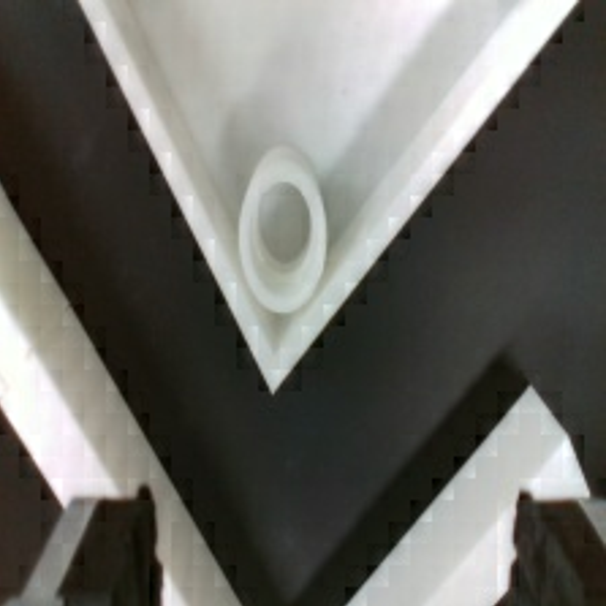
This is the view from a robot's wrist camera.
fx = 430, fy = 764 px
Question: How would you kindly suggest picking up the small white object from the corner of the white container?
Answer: Gently, gripping its wall from above

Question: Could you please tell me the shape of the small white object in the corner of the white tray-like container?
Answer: It is ring-shaped, with a rounded opening in the middle.

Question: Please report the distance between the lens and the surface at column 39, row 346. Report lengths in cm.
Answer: ~16.5 centimeters

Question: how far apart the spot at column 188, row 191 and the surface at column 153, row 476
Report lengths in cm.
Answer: ~7.6 centimeters

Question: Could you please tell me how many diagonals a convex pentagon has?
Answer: A convex pentagon has five diagonals.

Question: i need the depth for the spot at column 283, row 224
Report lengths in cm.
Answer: ~18.7 centimeters

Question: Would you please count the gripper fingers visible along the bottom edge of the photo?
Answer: There are two gripper fingers visible.

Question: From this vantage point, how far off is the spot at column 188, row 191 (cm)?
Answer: ~15.3 centimeters

